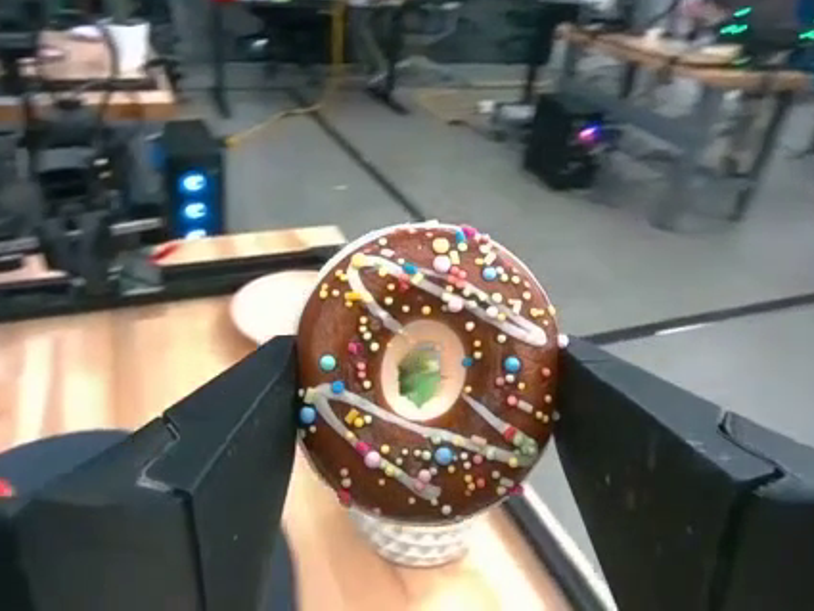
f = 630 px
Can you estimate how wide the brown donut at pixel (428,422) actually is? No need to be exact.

Probably around 0.04 metres.

